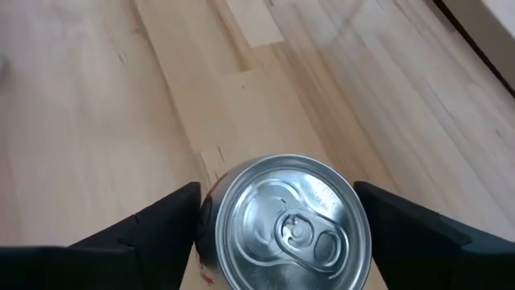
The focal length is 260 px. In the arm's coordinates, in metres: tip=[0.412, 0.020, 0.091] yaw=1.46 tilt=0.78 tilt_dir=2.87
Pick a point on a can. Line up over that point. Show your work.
Can: at (283, 230)
Spot straight below the gripper: (281, 191)
Gap right in the picture ≈ -0.004 m
Gap up in the picture ≈ -0.017 m
Picture right, in the arm's axes = (cos(yaw), sin(yaw)) = (cos(1.46), sin(1.46)) = (0.111, 0.994)
Picture up, in the arm's axes = (-sin(yaw), cos(yaw)) = (-0.994, 0.111)
Move = gap right × picture right + gap up × picture up = -0.004 × (0.111, 0.994) + (-0.017) × (-0.994, 0.111) = (0.016, -0.006) m
Target = tip + move = (0.412, 0.020) + (0.016, -0.006) = (0.428, 0.014) m
Length of the move = √(0.016² + (-0.006)²) = 0.017 m
Already lined up (within 0.02 m)? 0.017 < 0.02, so yes
